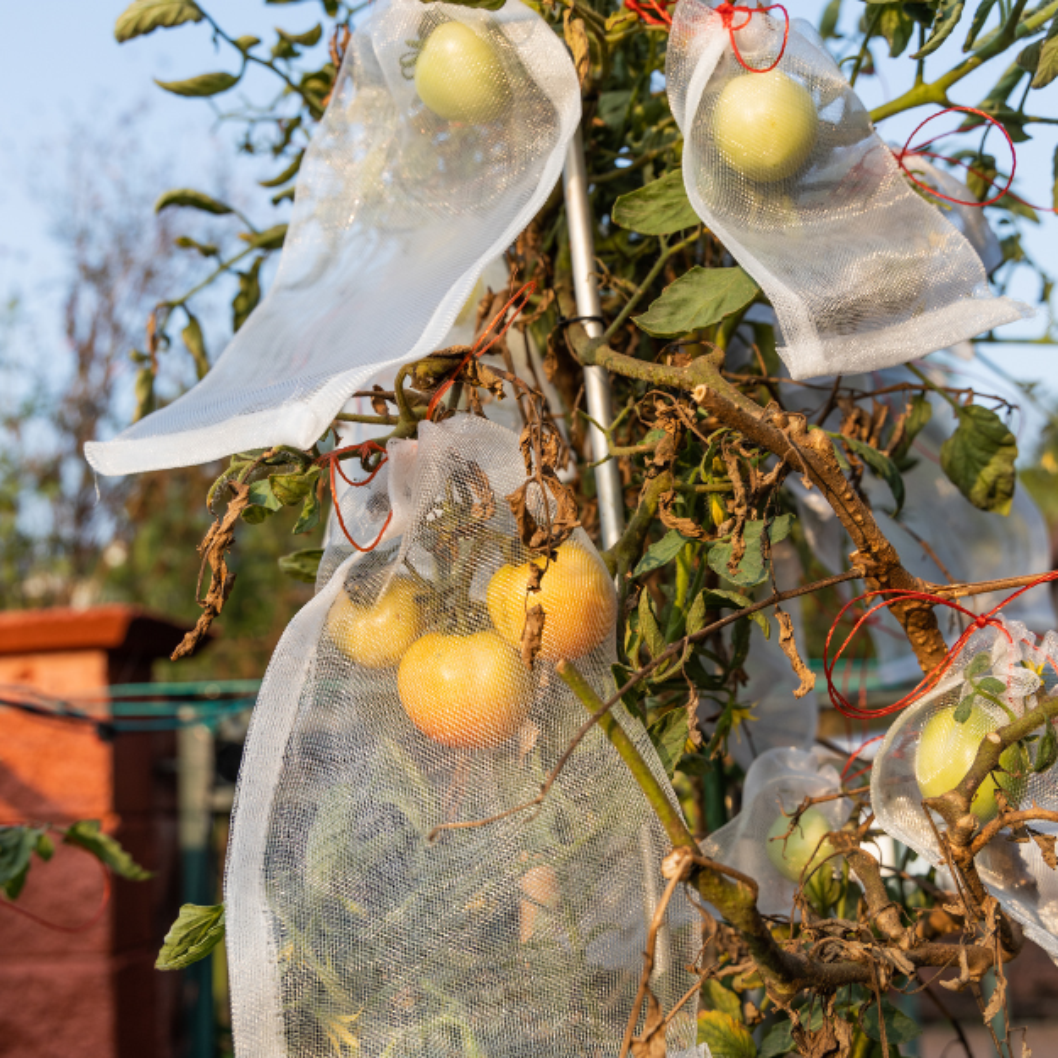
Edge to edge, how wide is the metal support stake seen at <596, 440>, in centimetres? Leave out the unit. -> 1.4
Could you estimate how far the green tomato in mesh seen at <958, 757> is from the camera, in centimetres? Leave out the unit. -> 75.7
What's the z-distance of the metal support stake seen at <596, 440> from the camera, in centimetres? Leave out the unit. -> 88.6
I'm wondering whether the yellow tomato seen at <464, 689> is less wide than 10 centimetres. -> yes
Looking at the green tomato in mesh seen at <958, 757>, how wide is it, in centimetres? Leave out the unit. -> 5.9
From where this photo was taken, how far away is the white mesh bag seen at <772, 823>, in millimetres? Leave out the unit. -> 922
